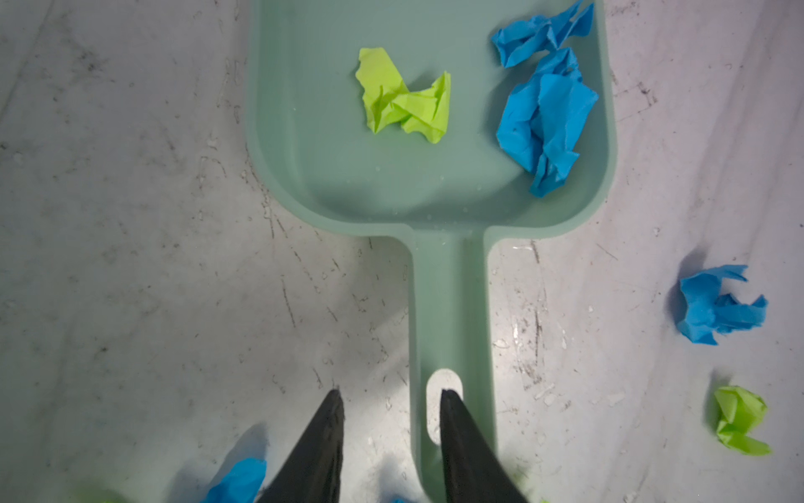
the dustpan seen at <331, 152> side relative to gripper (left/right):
Left.
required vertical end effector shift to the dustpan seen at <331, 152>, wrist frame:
6.7 centimeters up.
